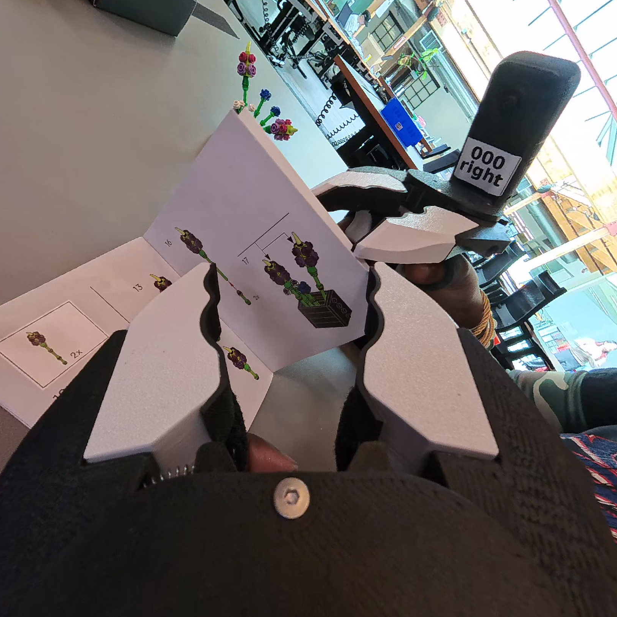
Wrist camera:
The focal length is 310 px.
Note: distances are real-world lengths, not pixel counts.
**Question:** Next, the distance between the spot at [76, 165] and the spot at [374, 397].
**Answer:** 20.7cm

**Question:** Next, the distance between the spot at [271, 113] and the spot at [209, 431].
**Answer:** 34.0cm

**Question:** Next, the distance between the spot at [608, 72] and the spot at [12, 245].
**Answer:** 736.2cm

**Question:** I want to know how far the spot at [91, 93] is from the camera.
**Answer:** 20.1cm

